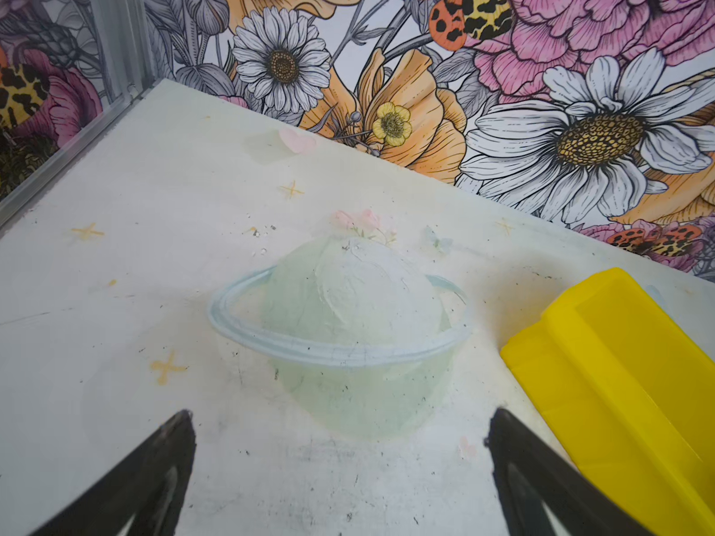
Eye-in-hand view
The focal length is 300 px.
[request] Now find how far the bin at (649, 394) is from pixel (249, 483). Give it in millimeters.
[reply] 441 mm.
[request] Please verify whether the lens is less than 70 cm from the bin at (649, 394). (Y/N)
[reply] Y.
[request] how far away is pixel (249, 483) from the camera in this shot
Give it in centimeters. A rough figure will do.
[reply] 20 cm.
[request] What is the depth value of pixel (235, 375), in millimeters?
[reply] 230 mm.
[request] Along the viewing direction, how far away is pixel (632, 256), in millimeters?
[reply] 563 mm.
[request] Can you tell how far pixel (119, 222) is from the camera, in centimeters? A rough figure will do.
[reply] 26 cm.
